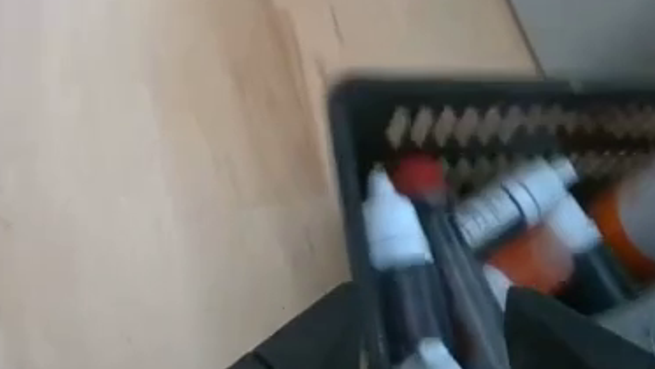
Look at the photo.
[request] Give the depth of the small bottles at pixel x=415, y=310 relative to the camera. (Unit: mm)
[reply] 133 millimetres
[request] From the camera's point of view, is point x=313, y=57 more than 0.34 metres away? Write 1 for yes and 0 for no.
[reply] 0
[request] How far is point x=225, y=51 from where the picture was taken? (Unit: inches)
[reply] 7.8 inches
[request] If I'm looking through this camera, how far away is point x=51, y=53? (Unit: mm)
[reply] 186 millimetres
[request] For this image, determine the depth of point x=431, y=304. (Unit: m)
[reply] 0.135 metres
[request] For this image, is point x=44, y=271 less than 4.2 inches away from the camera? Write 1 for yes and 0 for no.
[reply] 0
